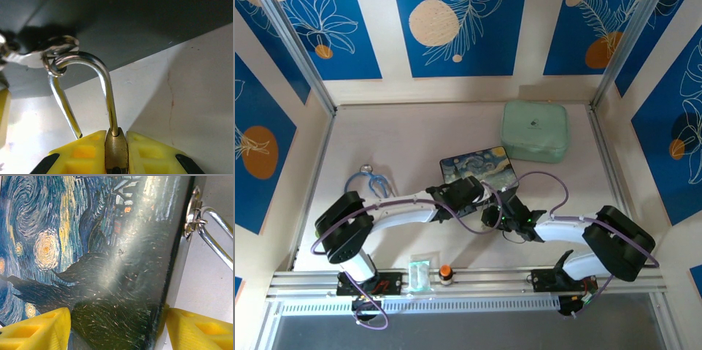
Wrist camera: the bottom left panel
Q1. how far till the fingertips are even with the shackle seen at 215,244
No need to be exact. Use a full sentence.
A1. In the gripper's forward direction, the gap from the tips to the shackle seen at 215,244 measures 2in.

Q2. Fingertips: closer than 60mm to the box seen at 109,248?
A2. Yes

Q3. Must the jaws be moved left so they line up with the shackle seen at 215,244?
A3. No

